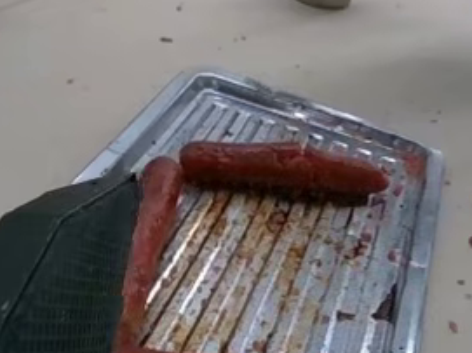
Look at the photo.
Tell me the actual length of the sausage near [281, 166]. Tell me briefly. I'd say 90mm.
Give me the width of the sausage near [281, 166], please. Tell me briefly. 21mm, roughly.
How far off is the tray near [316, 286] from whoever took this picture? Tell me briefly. The tray near [316, 286] sits about 254mm away.
